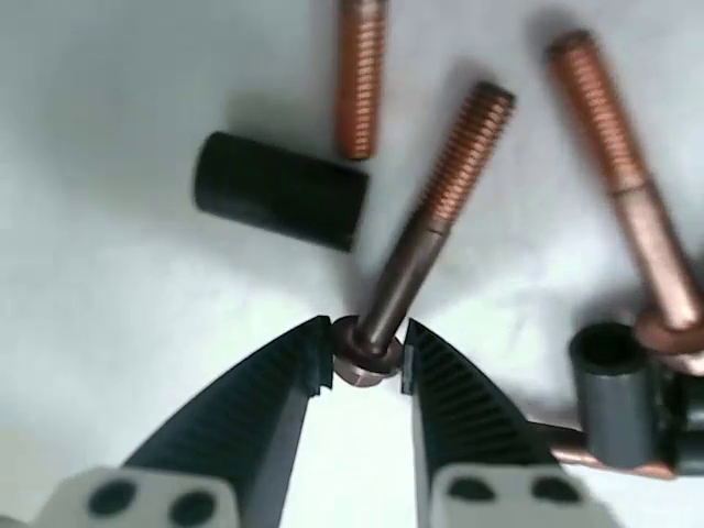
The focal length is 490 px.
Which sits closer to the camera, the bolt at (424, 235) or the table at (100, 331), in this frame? the bolt
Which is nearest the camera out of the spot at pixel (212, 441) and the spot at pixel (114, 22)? the spot at pixel (212, 441)
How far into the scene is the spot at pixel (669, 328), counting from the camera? 4.5 inches
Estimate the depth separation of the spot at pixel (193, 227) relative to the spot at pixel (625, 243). 0.8 inches
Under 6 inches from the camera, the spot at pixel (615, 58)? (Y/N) Y
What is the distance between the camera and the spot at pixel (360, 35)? 4.0 inches
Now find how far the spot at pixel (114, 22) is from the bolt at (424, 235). 3.4 inches
